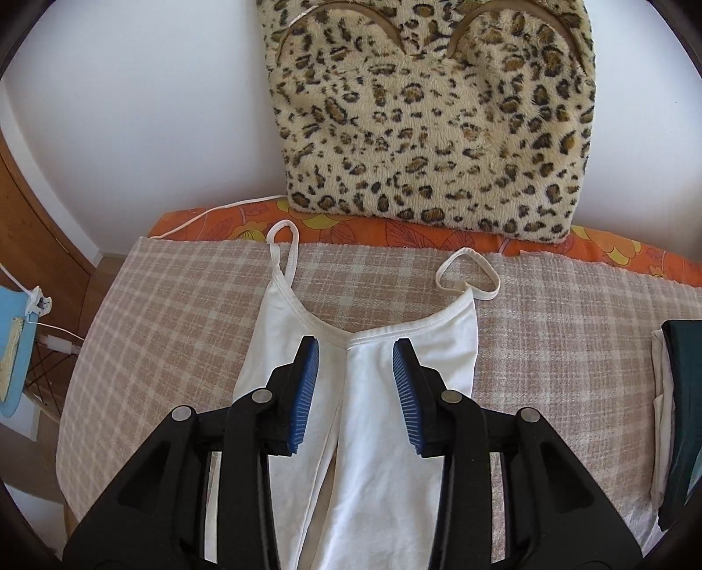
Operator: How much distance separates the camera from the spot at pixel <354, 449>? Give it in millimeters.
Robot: 161
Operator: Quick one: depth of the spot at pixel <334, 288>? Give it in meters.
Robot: 0.26
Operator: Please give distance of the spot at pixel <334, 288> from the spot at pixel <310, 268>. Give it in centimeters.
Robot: 4
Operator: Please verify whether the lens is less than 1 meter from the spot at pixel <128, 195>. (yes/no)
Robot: Yes
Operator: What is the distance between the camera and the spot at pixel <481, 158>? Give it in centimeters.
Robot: 23
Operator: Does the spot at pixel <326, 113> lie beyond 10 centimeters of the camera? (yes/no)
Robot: Yes
